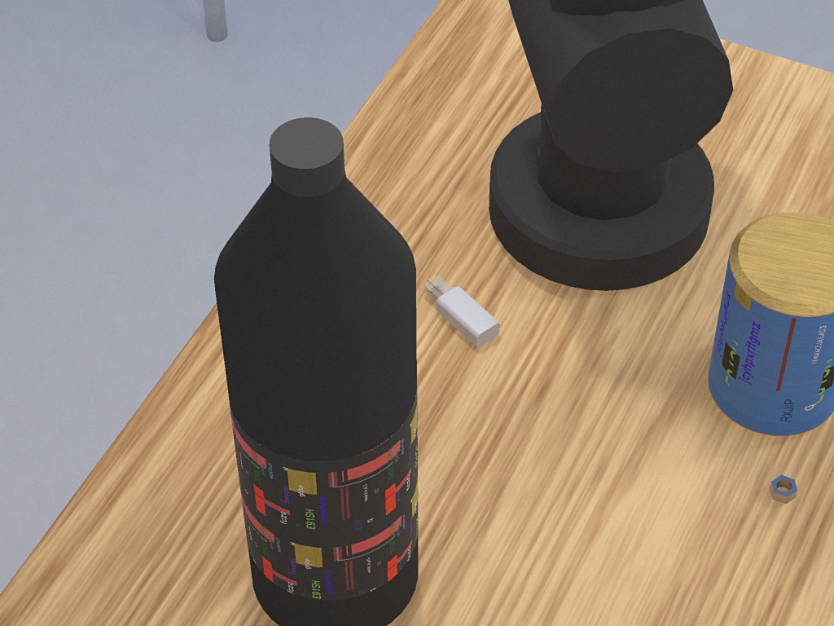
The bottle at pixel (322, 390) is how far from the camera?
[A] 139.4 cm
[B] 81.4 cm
B
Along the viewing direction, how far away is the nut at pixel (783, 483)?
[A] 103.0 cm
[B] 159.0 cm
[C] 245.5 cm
A
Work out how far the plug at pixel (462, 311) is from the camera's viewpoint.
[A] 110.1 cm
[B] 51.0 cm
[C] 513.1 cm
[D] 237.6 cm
A
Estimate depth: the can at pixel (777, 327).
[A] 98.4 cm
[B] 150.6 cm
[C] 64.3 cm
A
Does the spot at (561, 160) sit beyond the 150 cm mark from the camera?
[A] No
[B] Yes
A
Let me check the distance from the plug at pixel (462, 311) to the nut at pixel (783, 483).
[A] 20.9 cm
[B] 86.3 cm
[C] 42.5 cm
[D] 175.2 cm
A
